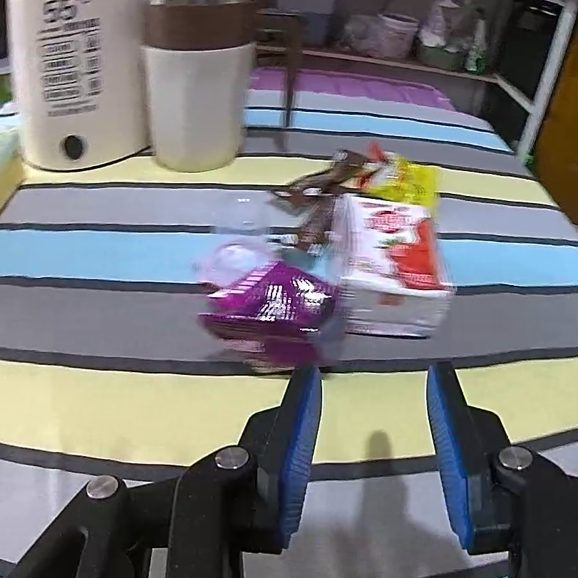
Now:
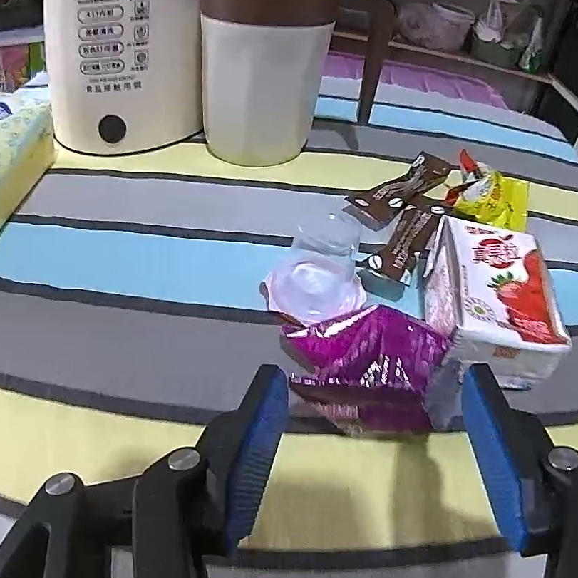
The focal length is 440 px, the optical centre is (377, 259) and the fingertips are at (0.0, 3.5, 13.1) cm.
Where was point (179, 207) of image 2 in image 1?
[130, 208]
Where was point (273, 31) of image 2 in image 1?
[202, 54]
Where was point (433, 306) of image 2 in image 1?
[335, 269]
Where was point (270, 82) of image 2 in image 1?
[202, 98]
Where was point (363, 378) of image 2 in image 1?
[257, 315]
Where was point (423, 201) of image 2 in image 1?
[338, 189]
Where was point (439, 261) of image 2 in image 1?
[340, 233]
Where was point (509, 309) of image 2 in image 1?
[396, 265]
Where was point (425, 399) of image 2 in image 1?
[311, 333]
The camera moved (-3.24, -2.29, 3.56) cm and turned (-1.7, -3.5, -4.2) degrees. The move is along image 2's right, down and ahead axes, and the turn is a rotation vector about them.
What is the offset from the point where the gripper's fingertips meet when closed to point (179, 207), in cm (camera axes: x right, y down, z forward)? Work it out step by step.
Match in image 1: (130, 208)
Lens distortion: too large to triangulate
Estimated depth ~ 23.1 cm
Right of the camera ~ -11.3 cm
Down from the camera ~ -3.0 cm
From the fingertips = (right, down, depth) - fingertips = (-11.3, -3.0, 23.1) - (0.0, 3.5, 13.1) = (-11.3, -6.5, 10.0) cm
If I closed now, would that point be between the fingertips? no
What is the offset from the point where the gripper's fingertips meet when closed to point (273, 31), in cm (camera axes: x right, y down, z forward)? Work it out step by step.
Match in image 1: (202, 54)
Lens distortion: too large to triangulate
Estimated depth ~ 21.3 cm
Right of the camera ~ -5.7 cm
Down from the camera ~ -12.5 cm
From the fingertips = (right, down, depth) - fingertips = (-5.7, -12.5, 21.3) - (0.0, 3.5, 13.1) = (-5.7, -16.0, 8.2) cm
If I closed now, would that point be between the fingertips? no
